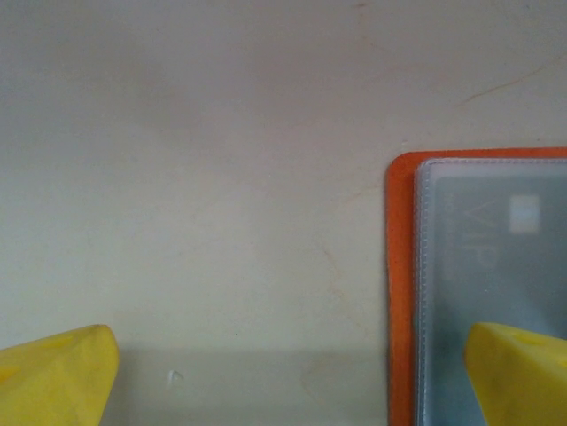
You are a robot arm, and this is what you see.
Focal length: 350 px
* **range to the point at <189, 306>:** 11.0 cm.
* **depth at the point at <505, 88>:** 11.1 cm.
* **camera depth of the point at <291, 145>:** 11.1 cm.
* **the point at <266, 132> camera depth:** 11.1 cm.
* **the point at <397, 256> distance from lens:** 10.8 cm.
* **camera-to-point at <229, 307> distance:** 11.0 cm.
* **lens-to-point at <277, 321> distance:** 11.0 cm.
